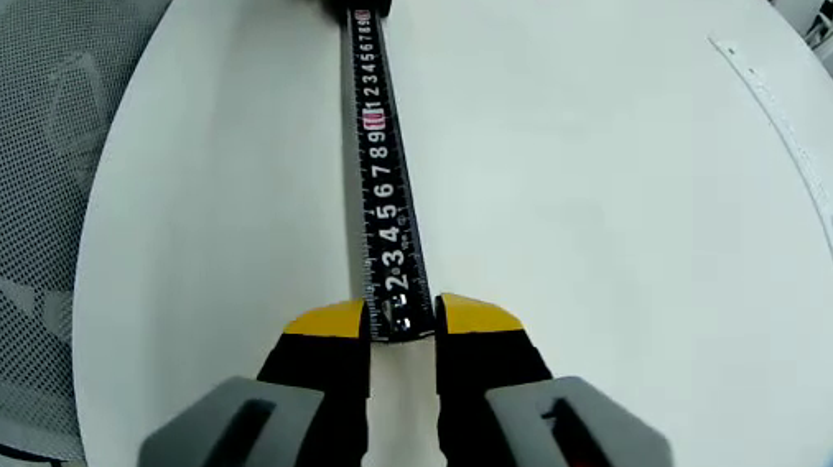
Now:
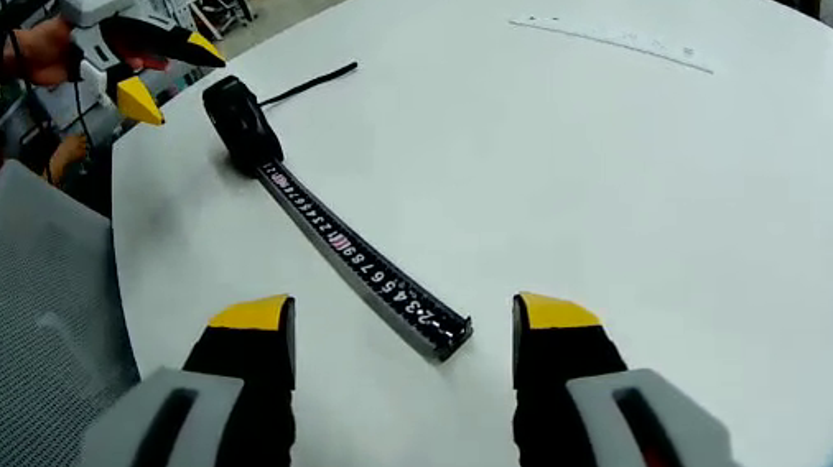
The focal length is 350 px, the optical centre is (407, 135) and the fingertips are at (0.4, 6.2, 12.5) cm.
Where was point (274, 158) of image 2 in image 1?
[375, 9]
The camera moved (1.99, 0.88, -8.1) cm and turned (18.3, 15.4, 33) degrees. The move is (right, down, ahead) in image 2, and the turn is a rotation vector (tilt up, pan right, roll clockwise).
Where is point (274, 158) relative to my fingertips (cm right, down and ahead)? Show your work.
Match in image 1: (375, 9)
Lens distortion: too large to triangulate
Depth ≈ 30.6 cm
Right of the camera ≈ -12.3 cm
Down from the camera ≈ 2.2 cm
From the fingertips = (right, down, depth) − fingertips = (-12.3, 2.2, 30.6) − (0.4, 6.2, 12.5) = (-12.7, -4.0, 18.1) cm
Would closing now pinch that exact spot? no
